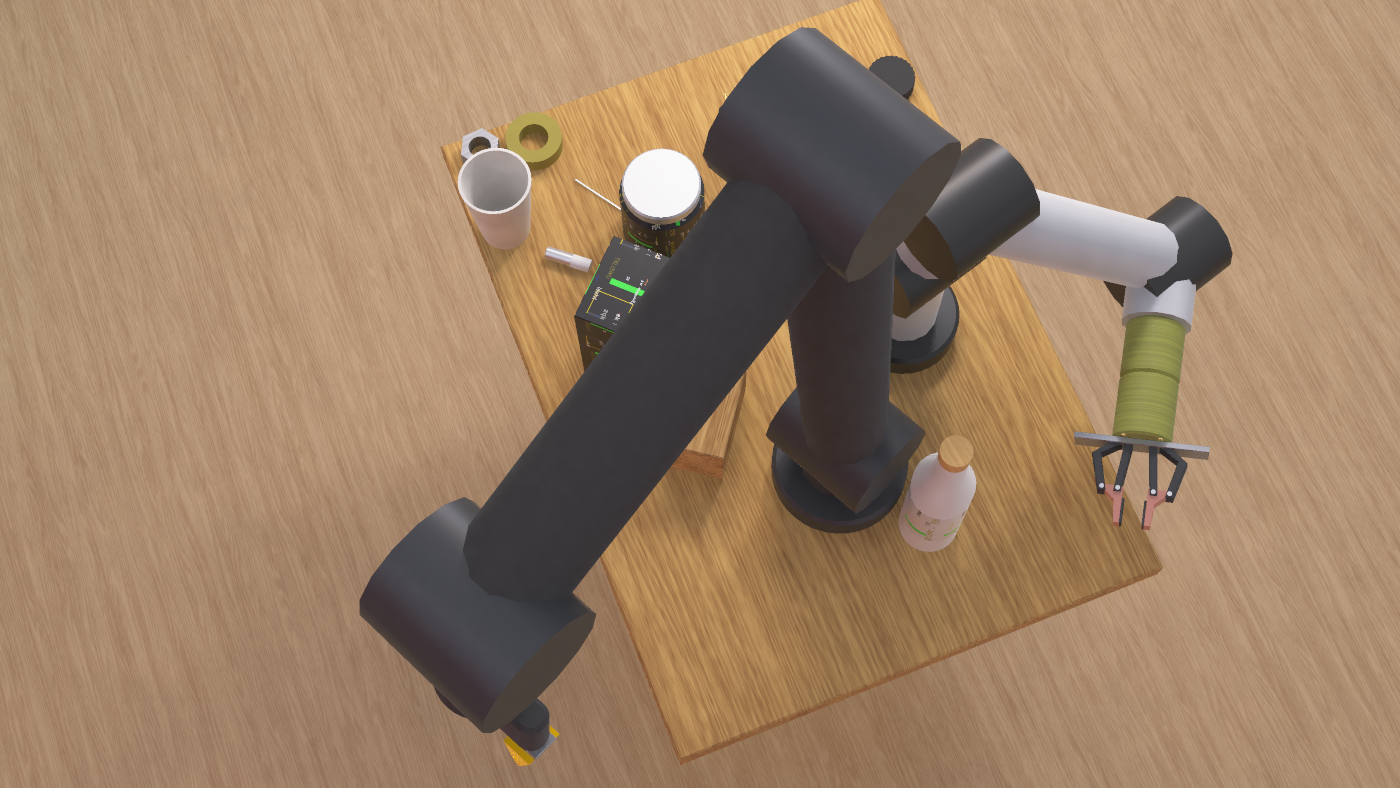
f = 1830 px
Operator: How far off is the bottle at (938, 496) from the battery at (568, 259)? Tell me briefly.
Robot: approx 1.6 ft
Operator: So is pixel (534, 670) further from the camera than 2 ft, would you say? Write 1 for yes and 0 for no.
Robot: 1
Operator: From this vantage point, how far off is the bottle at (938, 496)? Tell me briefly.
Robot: 5.6 ft, roughly.
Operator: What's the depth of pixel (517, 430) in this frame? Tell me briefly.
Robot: 8.3 ft from the camera.
